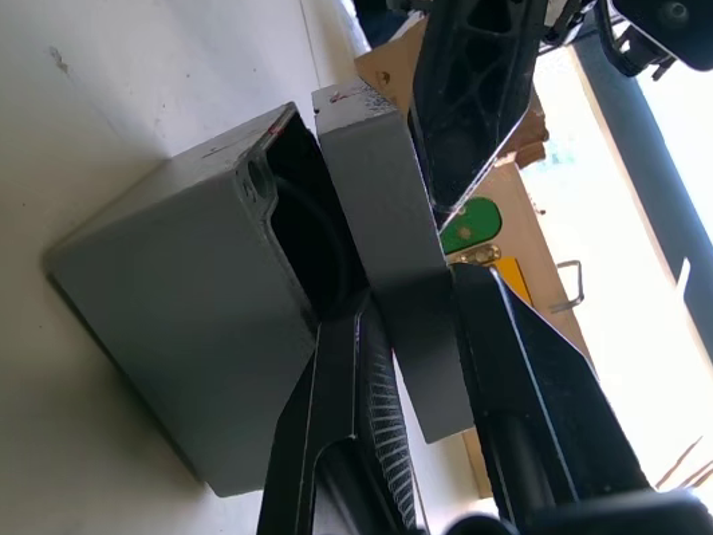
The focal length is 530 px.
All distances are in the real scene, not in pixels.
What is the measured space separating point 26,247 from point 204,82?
123mm

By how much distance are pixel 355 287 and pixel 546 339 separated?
39mm

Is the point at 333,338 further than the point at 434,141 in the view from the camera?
No

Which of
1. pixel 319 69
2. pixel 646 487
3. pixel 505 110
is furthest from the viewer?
pixel 319 69

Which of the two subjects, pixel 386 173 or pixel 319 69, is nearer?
pixel 386 173

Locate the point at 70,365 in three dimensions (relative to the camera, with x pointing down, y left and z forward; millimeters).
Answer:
(18, 52, 94)

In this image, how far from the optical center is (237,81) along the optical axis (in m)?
0.233

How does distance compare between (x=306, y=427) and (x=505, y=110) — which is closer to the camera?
(x=306, y=427)

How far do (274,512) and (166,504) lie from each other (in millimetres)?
59

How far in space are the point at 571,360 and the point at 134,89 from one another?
13.2 cm

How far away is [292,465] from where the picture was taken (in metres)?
0.064

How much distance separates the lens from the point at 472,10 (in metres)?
0.108

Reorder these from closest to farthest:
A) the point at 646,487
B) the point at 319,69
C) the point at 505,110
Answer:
the point at 646,487, the point at 505,110, the point at 319,69

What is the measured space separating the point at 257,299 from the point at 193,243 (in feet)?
0.052

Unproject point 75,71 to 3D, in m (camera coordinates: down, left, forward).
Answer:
(-0.046, 0.066, 0.120)

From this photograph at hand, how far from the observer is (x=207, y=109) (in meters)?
0.190

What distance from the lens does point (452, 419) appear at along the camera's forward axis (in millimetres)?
107

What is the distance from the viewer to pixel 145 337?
98 millimetres

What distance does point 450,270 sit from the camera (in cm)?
9.3

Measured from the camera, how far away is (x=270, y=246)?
9.6 centimetres

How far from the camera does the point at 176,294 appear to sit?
9.5cm

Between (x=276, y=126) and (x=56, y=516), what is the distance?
0.083m

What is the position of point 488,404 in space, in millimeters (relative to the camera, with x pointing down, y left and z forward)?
(16, -16, 62)
